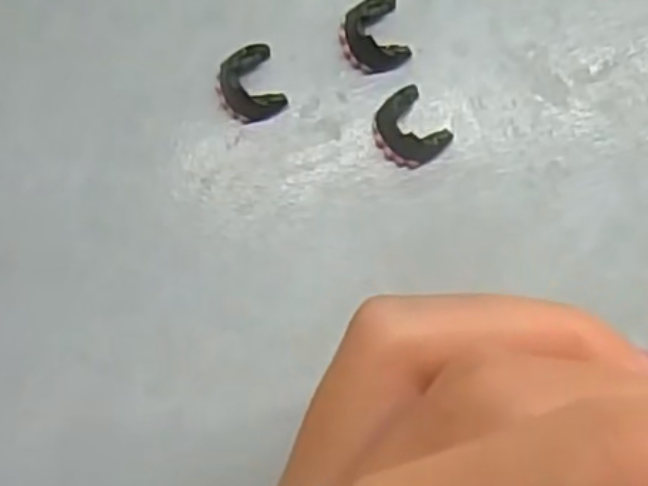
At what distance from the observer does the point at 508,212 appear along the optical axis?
6.96 inches

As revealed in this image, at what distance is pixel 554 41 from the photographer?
0.180 m

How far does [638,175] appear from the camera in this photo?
0.574 ft

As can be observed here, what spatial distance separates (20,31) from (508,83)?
0.111 m

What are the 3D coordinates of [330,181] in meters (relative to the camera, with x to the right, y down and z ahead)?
(0.001, -0.013, 0.180)

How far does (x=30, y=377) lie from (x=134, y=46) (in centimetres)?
7.7

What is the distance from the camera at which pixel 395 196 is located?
0.588ft

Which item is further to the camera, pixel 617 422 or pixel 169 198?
pixel 169 198

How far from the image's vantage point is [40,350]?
0.592 feet

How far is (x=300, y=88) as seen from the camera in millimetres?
182

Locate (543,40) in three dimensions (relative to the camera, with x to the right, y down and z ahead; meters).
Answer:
(0.048, -0.044, 0.180)

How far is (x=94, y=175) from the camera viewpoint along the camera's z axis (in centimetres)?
18.5

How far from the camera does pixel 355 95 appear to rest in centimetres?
18.1

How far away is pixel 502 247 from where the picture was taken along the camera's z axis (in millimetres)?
176

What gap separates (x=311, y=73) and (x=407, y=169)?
30 millimetres

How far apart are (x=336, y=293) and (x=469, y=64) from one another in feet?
0.191

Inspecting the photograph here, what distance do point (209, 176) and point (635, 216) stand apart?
9.2 centimetres

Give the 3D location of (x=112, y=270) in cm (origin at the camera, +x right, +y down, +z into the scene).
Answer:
(-4.6, 0.6, 18.1)

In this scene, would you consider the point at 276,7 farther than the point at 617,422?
Yes

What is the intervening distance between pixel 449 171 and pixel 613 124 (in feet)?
0.119
